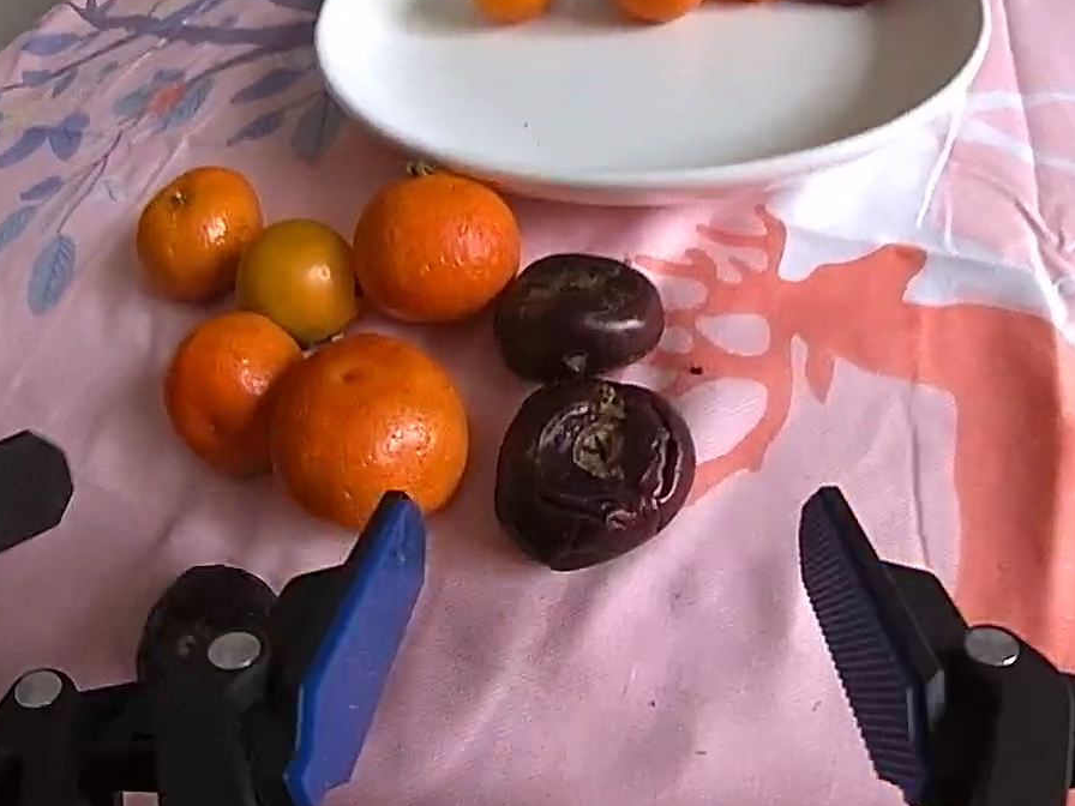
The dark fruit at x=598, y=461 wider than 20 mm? yes
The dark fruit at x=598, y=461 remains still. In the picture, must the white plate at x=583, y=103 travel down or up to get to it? down
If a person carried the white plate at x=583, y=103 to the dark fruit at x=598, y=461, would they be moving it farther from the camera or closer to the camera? closer
